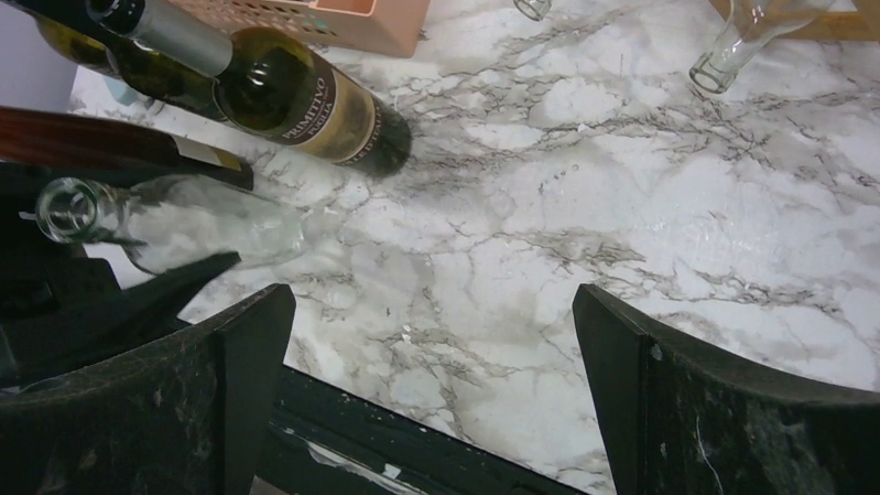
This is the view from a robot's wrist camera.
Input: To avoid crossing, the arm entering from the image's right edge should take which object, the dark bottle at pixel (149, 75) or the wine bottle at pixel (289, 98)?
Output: the wine bottle
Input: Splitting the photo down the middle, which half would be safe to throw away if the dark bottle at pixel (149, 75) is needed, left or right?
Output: right
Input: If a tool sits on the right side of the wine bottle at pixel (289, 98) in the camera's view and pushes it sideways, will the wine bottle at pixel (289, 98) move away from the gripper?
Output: yes
